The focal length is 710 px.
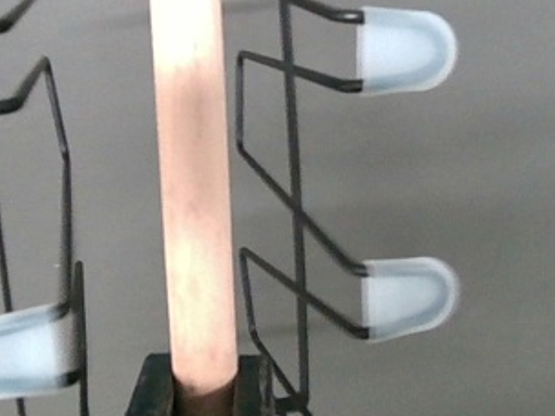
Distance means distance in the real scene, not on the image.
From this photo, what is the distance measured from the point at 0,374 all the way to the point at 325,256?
0.404m

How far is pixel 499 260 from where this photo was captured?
1.847 feet

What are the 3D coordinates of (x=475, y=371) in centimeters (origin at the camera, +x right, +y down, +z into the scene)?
(16.0, 13.2, 58.8)

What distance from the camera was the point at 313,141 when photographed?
523mm

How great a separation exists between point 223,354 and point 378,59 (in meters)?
0.074

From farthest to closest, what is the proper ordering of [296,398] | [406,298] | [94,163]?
[296,398] > [94,163] > [406,298]

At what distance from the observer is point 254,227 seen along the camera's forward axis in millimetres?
537

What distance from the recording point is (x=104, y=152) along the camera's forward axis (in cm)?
51.1

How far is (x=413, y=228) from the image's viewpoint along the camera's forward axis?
1.802ft

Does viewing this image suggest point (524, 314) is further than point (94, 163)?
Yes

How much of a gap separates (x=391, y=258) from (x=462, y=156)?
95 millimetres

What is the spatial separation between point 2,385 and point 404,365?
18.20 inches

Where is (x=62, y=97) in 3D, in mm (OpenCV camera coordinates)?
(-154, -79, 498)

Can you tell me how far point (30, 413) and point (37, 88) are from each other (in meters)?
0.257

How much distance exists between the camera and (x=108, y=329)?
549 mm

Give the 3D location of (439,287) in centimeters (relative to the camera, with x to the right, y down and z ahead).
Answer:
(4.0, 1.9, 17.9)

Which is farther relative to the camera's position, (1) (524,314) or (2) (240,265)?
(1) (524,314)

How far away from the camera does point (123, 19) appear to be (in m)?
0.487

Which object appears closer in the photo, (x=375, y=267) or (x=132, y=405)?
(x=132, y=405)

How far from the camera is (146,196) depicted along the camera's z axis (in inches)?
20.58

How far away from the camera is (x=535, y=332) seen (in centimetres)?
58.4

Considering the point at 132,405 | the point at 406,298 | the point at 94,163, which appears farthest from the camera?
the point at 94,163

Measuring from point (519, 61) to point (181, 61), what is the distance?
445 millimetres
